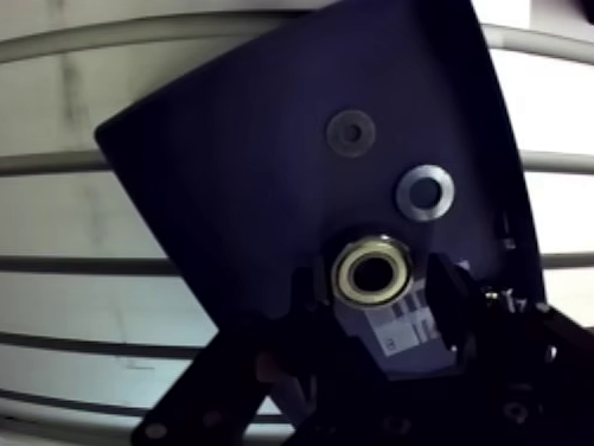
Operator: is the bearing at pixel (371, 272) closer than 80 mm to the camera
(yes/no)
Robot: no
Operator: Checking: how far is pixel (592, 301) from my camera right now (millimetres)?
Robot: Pixel (592, 301) has a depth from the camera of 208 mm.
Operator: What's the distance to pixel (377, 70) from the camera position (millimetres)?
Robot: The estimated depth of pixel (377, 70) from the camera is 153 mm.
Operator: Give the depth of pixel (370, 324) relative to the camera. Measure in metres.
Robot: The depth of pixel (370, 324) is 0.199 m.
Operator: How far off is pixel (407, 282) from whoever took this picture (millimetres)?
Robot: The distance between the lens and pixel (407, 282) is 178 mm.
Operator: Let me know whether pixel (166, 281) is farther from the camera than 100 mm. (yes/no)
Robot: yes
